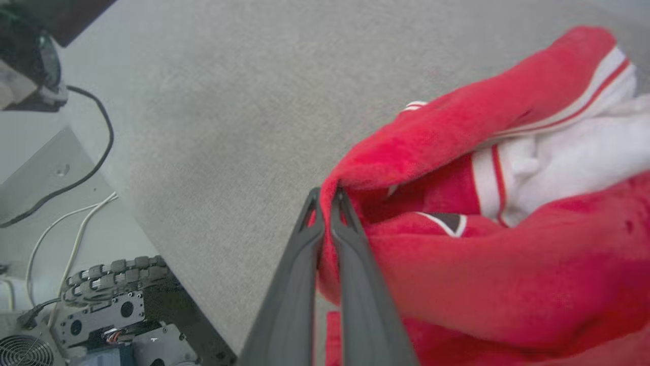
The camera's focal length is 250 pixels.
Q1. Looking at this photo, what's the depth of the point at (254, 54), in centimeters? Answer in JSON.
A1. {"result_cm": 27.4}

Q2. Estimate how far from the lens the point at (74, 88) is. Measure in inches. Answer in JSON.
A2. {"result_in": 13.2}

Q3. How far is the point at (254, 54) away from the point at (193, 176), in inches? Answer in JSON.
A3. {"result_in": 5.9}

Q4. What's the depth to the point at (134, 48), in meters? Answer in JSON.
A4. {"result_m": 0.327}

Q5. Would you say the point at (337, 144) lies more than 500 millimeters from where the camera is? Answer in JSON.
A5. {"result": false}

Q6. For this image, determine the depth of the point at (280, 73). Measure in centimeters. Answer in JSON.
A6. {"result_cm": 25.6}

